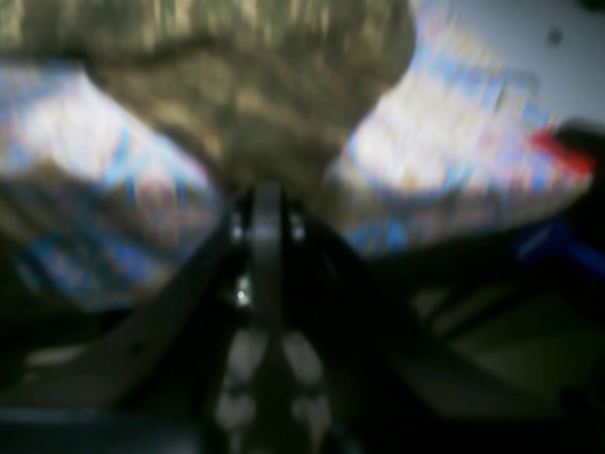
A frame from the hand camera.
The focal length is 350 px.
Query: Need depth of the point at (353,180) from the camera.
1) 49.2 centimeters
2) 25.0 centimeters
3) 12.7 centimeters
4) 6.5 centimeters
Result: 2
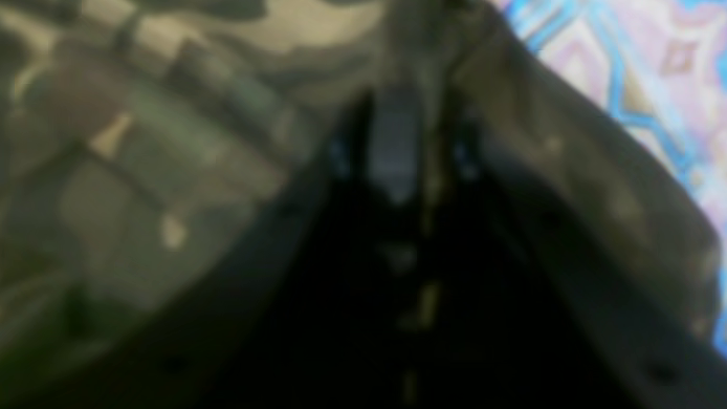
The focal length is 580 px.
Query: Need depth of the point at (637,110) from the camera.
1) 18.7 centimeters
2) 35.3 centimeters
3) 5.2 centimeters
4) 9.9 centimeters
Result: 1
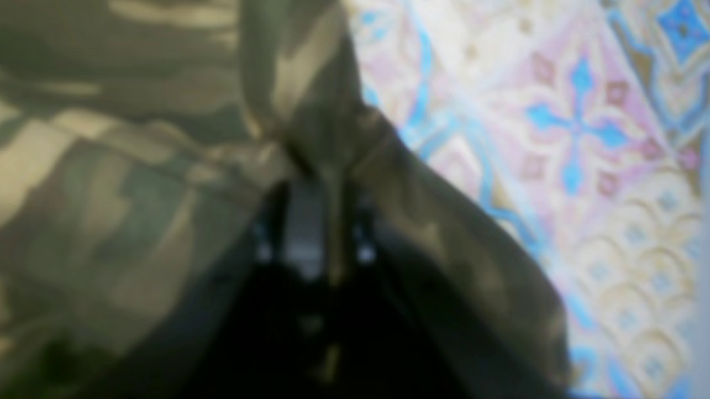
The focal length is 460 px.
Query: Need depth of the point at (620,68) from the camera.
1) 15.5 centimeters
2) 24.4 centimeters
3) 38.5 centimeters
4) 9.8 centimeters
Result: 2
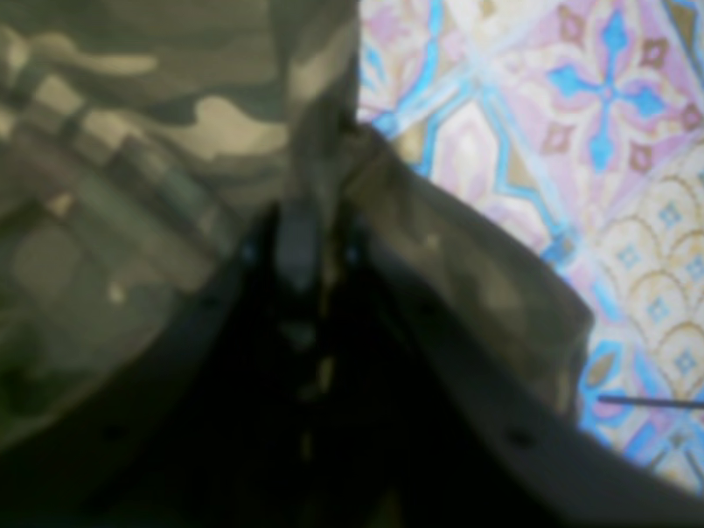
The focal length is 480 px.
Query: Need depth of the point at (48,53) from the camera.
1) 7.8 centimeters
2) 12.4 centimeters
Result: 2
